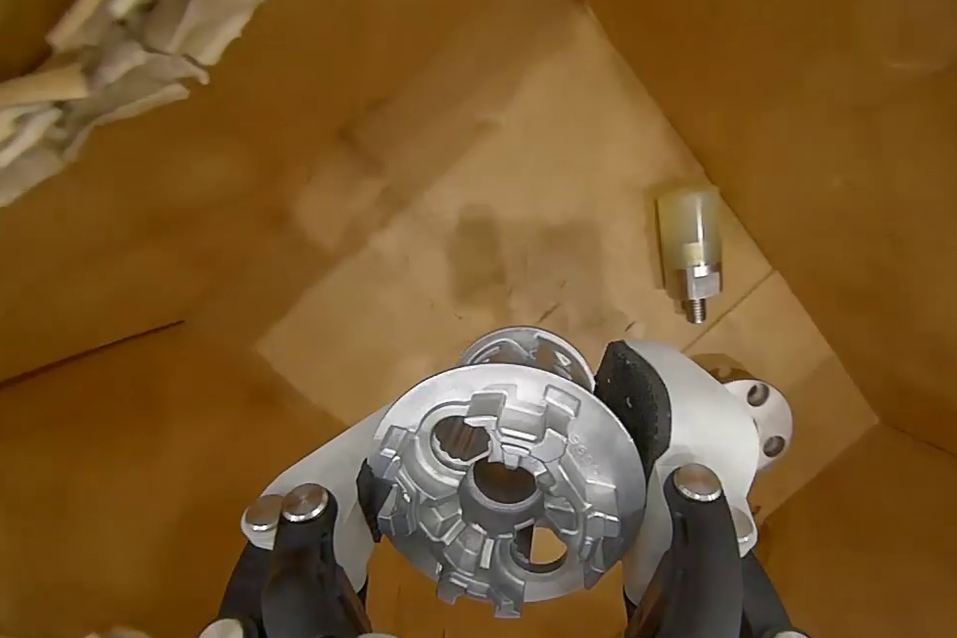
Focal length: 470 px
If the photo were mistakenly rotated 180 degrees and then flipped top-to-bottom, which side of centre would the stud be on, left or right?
Left.
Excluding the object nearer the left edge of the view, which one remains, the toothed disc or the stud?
The stud.
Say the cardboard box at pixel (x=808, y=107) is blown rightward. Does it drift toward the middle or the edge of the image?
The edge.
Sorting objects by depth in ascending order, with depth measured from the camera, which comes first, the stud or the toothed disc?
The toothed disc.
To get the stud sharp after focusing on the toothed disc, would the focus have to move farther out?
Yes.
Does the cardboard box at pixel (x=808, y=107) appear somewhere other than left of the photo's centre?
Yes.
